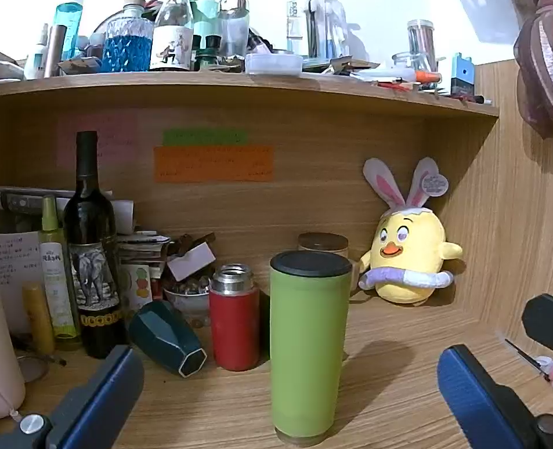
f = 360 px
Question: Tell me how far into the scene the spot at pixel column 192, row 167 sits, measured from the camera.
Answer: 60.2cm

Question: If I'm looking through this camera, how far away is the spot at pixel column 175, row 22?
Answer: 38.1cm

Question: quick check: the spot at pixel column 444, row 300 or the spot at pixel column 287, row 83 closer to cam?
Answer: The spot at pixel column 287, row 83

Question: In this image, which is closer: the spot at pixel column 14, row 100 or the spot at pixel column 30, row 325?
Answer: The spot at pixel column 14, row 100

Question: So how far away from us is the spot at pixel column 432, row 398 in this picture?
Answer: 35.5cm

